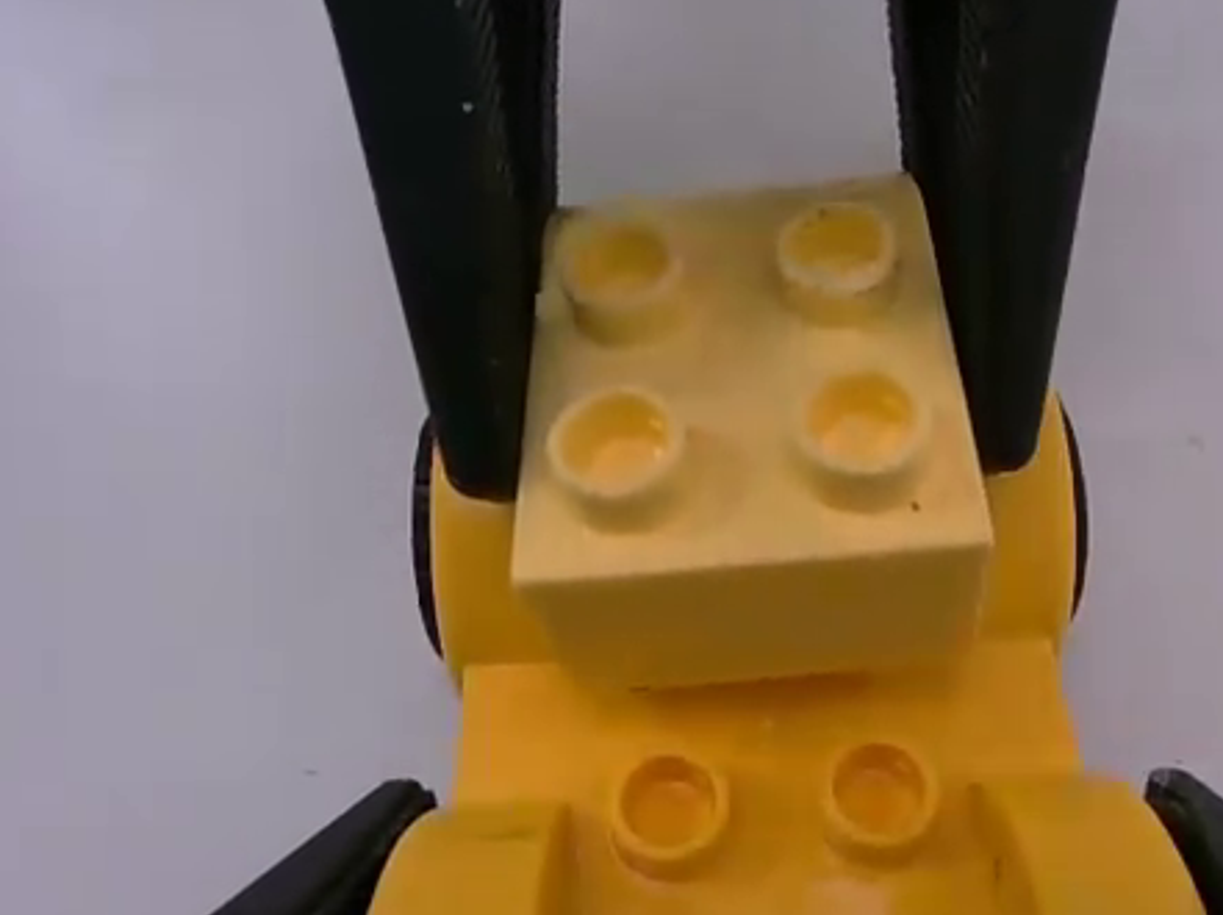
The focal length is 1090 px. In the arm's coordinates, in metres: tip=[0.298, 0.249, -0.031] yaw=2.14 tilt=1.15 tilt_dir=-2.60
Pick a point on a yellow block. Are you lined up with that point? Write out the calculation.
Yellow block: at (752, 497)
Where the gripper would land if it went straight down: (785, 838)
Error right in the image ≈ -0.004 m
Error up in the image ≈ 0.013 m
Image right, in the arm's axes = (cos(yaw), sin(yaw)) = (cos(2.14), sin(2.14)) = (-0.539, 0.842)
Image up, in the arm's axes = (-sin(yaw), cos(yaw)) = (-0.842, -0.539)
Move = error right × image right + error up × image up = -0.004 × (-0.539, 0.842) + 0.013 × (-0.842, -0.539) = (-0.009, -0.010) m
Goal = tip + move = (0.298, 0.249) + (-0.009, -0.010) = (0.289, 0.239) m
Distance to move = √((-0.009)² + (-0.010)²) = 0.013 m
Lined up (within 0.02 m)? 0.013 < 0.02, so yes
